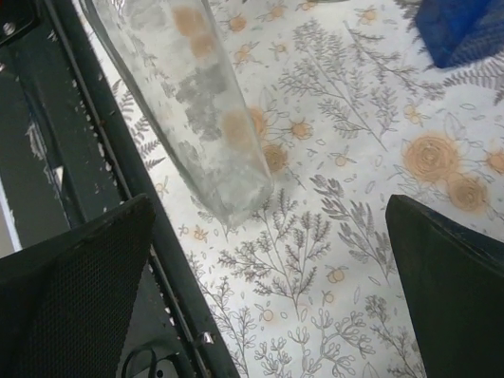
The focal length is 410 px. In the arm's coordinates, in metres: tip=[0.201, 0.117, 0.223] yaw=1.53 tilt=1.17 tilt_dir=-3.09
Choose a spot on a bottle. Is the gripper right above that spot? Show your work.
Bottle: pixel (144, 7)
Spot straight below the gripper: (329, 246)
Gap right in the picture: about -0.066 m
Gap up in the picture: about 0.104 m
Picture right, in the arm's axes = (cos(yaw), sin(yaw)) = (cos(1.53), sin(1.53)) = (0.041, 0.999)
Picture up, in the arm's axes = (-sin(yaw), cos(yaw)) = (-0.999, 0.041)
Move = gap right * picture right + gap up * picture up = -0.066 * (0.041, 0.999) + 0.104 * (-0.999, 0.041) = (-0.107, -0.062) m
Goal = tip + move = (0.201, 0.117) + (-0.107, -0.062) = (0.094, 0.055) m
Length of the move = sqrt((-0.107)^2 + (-0.062)^2) = 0.124 m
Lined up (within 0.02 m)? 0.124 >= 0.02, so no
